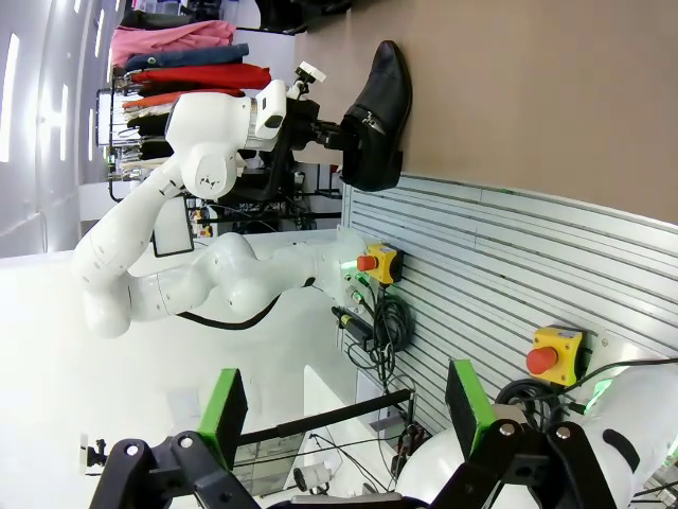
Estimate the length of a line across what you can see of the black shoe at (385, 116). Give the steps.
Physical size ≈ 10.0 cm
Opposite edges: (348, 111), (406, 120)
Apparent size = √((406 − 348)² + (120 − 111)²) = 59 px
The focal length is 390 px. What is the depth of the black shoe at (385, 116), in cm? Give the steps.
Distance = focal length × physical size ÷ apparent size = 390 × 10.0 ÷ 59 = 66.1 cm
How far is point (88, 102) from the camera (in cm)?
414.5
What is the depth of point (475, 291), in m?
0.723
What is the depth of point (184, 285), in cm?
78.9
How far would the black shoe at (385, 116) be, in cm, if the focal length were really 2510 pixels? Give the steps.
Distance = focal length × physical size ÷ apparent size = 2510 × 10.0 ÷ 59 = 425.4 cm
